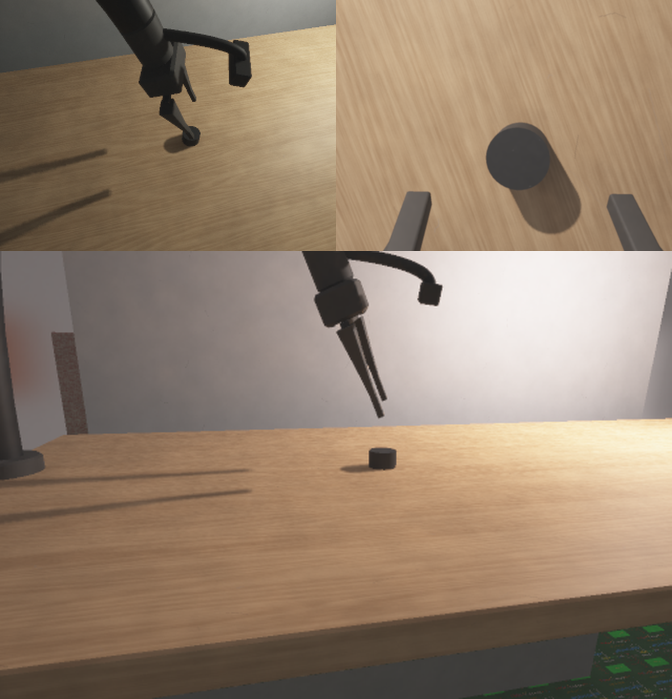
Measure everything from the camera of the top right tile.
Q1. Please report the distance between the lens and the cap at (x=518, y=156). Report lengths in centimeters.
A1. 18.9 centimeters

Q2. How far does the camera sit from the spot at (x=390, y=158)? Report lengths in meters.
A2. 0.226 meters

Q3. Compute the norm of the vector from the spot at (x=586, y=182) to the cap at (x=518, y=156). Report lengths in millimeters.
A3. 53 millimeters

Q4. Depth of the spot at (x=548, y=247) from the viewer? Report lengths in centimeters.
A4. 21.9 centimeters

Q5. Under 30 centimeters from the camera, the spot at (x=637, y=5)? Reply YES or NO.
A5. YES

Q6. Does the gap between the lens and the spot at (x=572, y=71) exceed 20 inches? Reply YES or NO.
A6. NO

